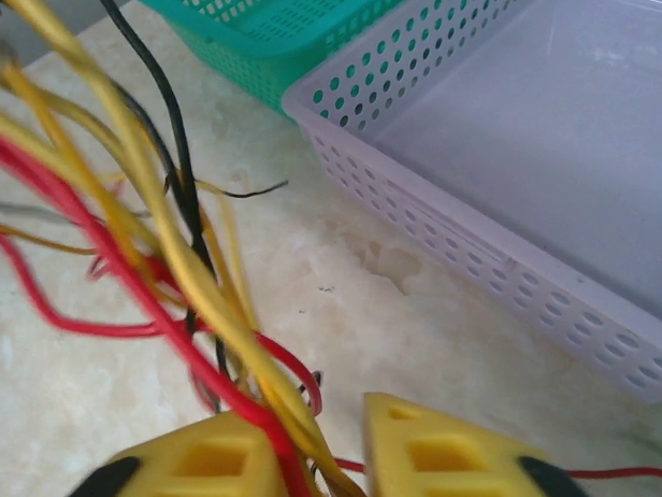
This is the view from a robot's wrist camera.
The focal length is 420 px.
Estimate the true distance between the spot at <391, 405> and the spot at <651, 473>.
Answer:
7.4 inches
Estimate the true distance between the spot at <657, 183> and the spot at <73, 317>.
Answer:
15.7 inches
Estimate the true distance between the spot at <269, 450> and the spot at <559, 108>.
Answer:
13.1 inches
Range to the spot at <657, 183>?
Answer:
10.4 inches
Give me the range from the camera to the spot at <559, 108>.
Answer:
12.3 inches
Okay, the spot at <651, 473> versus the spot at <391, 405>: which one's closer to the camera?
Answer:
The spot at <391, 405>
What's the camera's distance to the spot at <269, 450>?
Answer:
2.6 inches
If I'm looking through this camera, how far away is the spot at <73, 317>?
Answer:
11.6 inches
